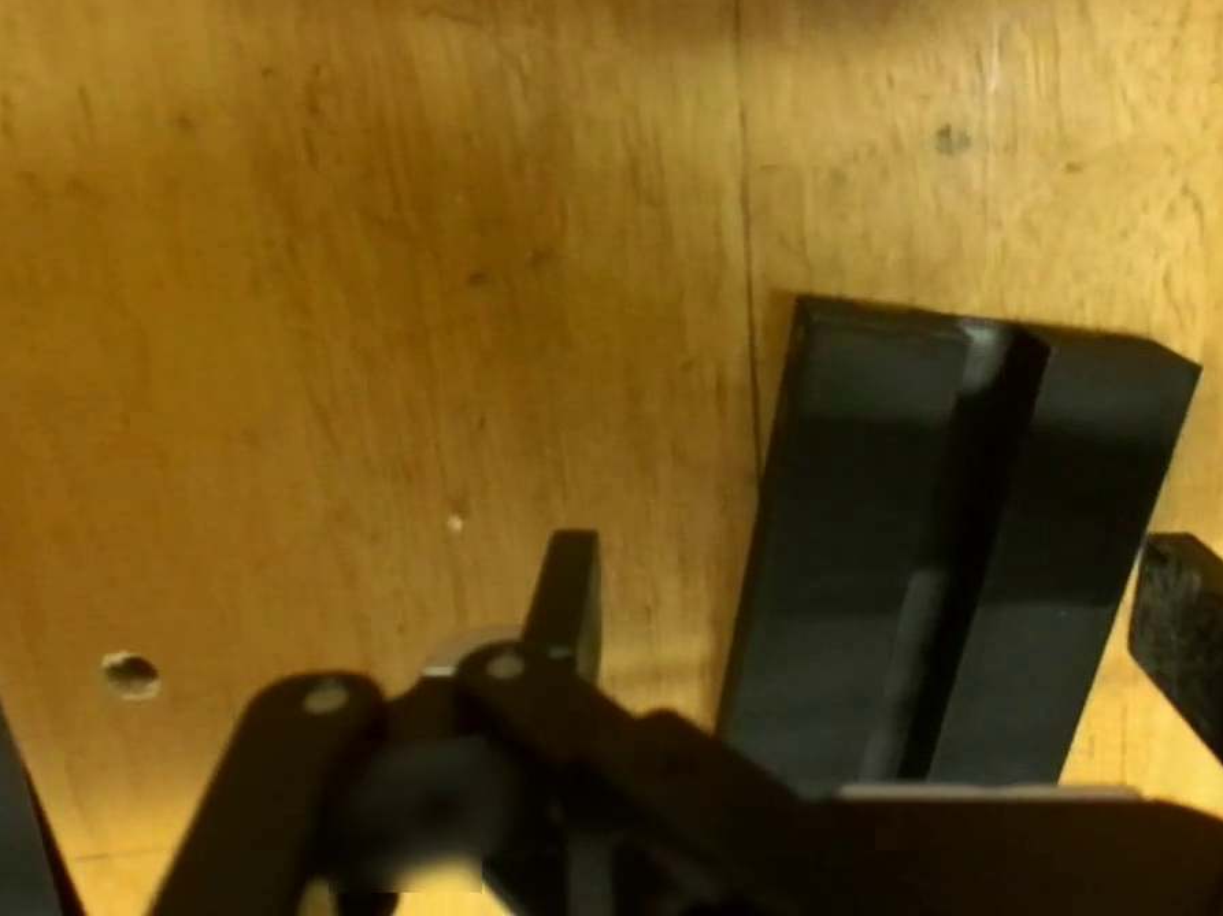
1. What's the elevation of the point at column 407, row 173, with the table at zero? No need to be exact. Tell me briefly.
It's 0.00m up.
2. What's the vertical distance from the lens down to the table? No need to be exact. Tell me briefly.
It's 0.16m up.
